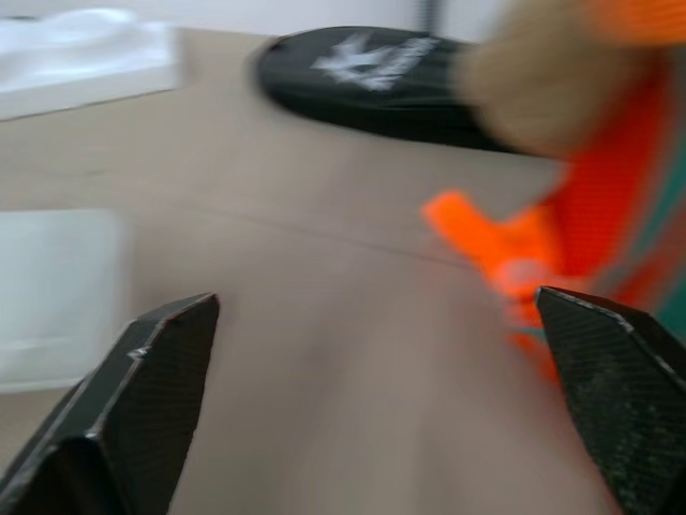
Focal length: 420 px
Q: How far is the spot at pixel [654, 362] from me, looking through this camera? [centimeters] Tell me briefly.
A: Measured from the camera, the spot at pixel [654, 362] is 6.4 cm away.
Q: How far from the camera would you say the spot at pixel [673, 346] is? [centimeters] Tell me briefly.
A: In camera coordinates, the spot at pixel [673, 346] has a depth of 6.6 cm.
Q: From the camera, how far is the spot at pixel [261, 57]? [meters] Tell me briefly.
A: The camera is separated from the spot at pixel [261, 57] by 0.417 m.
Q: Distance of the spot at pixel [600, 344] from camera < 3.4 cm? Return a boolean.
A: false
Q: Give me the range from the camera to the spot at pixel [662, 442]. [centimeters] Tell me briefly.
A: The distance between the lens and the spot at pixel [662, 442] is 6.2 cm.
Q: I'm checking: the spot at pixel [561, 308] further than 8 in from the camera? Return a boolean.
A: false
